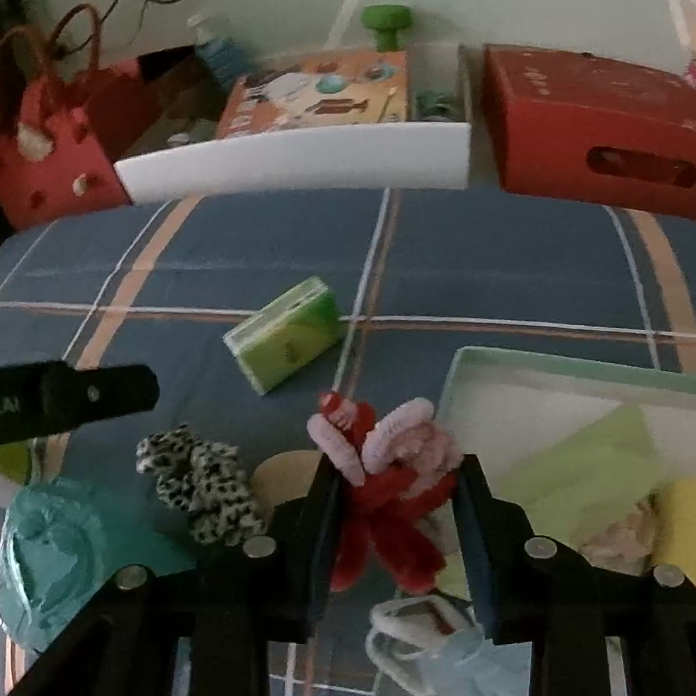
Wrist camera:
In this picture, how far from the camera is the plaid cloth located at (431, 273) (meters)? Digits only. 0.305
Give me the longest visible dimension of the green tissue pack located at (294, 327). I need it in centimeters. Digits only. 6.6
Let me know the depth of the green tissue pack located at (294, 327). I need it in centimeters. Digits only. 23.6
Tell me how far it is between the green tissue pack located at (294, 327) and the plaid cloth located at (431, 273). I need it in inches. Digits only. 4.5
